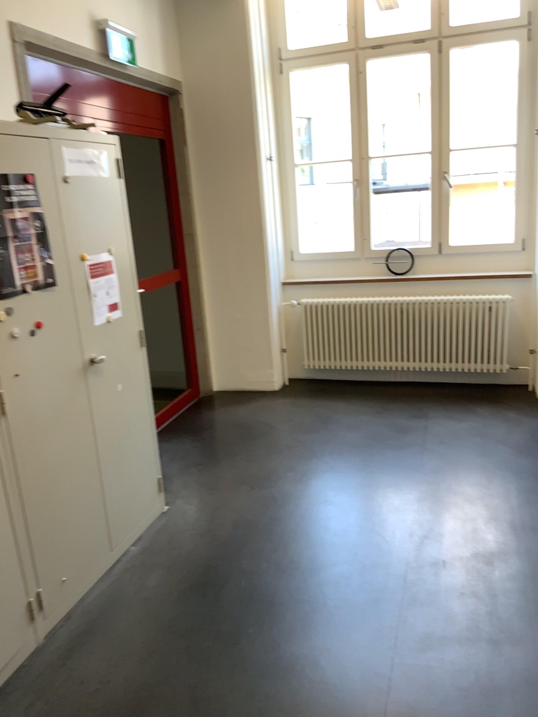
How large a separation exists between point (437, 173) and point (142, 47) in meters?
2.39

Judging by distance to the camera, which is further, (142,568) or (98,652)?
(142,568)

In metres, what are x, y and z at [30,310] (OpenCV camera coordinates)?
(-0.88, -0.15, 2.23)

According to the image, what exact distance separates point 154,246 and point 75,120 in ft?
5.40

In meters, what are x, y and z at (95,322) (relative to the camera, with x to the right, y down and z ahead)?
(-0.76, -0.13, 2.64)

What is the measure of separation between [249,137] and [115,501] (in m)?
2.96

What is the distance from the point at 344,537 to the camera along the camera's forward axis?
280 cm

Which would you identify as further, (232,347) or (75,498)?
(232,347)

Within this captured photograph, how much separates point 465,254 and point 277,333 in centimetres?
161

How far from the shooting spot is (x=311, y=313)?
4.96 metres

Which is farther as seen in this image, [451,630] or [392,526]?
[392,526]

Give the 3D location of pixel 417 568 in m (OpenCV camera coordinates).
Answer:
(0.63, 0.92, 2.53)

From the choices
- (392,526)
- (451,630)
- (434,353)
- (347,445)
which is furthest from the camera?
(434,353)

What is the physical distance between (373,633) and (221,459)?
67.5 inches

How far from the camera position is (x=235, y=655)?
6.95 ft

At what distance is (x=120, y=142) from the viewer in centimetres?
441

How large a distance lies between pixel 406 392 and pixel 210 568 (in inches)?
99.9

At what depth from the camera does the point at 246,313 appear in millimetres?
4895

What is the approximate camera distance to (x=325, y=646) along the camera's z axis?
84.0 inches

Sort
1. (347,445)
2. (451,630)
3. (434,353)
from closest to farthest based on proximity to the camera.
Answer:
(451,630) → (347,445) → (434,353)

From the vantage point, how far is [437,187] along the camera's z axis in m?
4.78

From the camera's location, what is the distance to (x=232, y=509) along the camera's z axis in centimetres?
312

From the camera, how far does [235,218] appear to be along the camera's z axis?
4.72m
